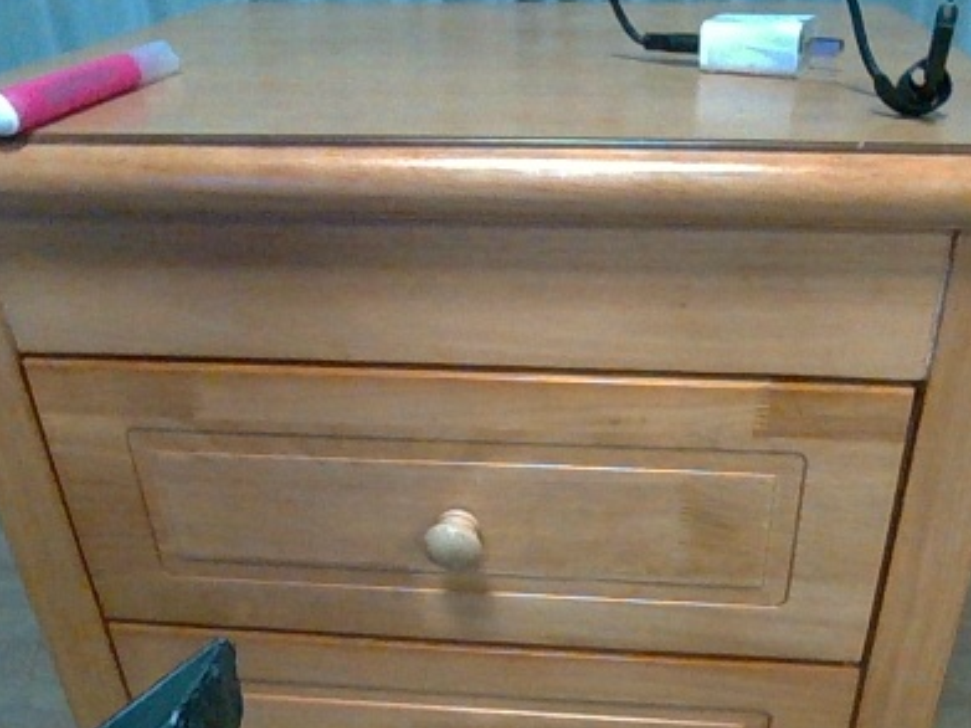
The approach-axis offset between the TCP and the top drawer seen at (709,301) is 11.0 in.
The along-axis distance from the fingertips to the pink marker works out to 12.1 in.
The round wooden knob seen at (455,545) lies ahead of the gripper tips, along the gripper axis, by 10.9 in.
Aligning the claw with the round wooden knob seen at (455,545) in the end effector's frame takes 1.9 in to the left and 7.3 in down.
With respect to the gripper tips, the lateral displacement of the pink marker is 8.0 in to the left.
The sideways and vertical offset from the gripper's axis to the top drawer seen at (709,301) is 2.1 in to the right and 2.8 in down.
